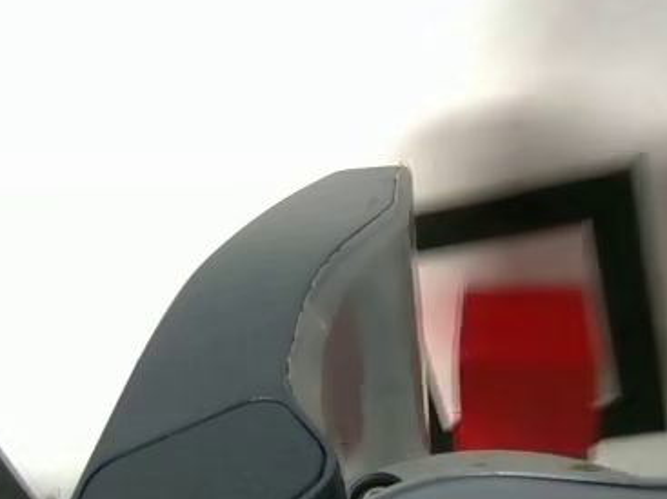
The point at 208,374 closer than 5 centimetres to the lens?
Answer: no
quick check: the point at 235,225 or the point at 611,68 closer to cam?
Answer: the point at 611,68
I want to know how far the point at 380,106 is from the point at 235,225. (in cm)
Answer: roughly 6.4 centimetres
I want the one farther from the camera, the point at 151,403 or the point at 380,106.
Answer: the point at 380,106
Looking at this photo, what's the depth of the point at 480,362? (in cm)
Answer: roughly 19.4 centimetres
